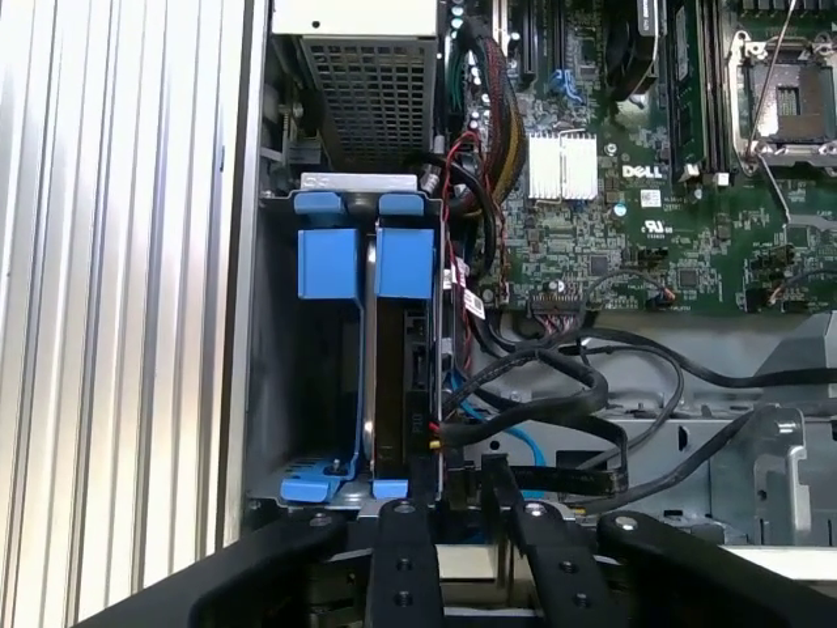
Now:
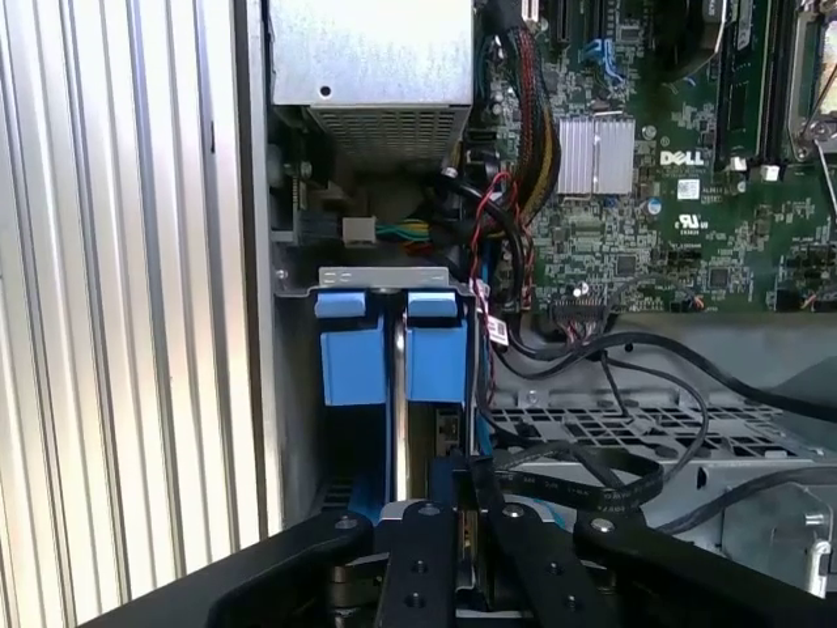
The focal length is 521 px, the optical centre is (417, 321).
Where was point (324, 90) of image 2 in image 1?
[315, 24]
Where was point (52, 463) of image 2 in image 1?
[25, 459]
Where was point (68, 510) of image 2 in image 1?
[31, 512]
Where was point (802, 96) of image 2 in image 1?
[741, 121]
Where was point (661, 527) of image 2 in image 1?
[644, 486]
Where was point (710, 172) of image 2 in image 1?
[669, 184]
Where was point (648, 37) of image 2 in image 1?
[603, 74]
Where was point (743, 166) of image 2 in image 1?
[695, 172]
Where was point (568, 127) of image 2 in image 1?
[537, 142]
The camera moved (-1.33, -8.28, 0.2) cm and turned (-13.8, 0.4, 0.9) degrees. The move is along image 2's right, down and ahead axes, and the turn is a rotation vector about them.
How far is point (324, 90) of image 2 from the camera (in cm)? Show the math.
Same point in image 1: (315, 24)
Lens distortion: small
Corrected for the turn = (315, 24) rotated by (13.8, -0.4, -0.9) degrees = (284, -172)
Disparity in y = -172 - 90 = -262 px
Pixels from centre = -172 - 321 = -493 px
Depth = (focal length * move down - pixels from centre * move ahead) / disparity = (521 * (-8.28) - (-493) * 0.2) / (-262) = (-4313.88 - (-98.6)) / (-262) = -4215.28 / (-262) = 16.1 cm
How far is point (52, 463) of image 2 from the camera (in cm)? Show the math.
Same point in image 1: (25, 459)
Lens distortion: small
Corrected for the turn = (25, 459) rotated by (13.8, -0.4, -0.9) degrees = (34, 337)
Disparity in y = 337 - 463 = -126 px
Pixels from centre = 337 - 321 = 16 px
Depth = (focal length * move down - pixels from centre * move ahead) / disparity = (521 * (-8.28) - 16 * 0.2) / (-126) = (-4313.88 - 3.2) / (-126) = -4317.08 / (-126) = 34.3 cm
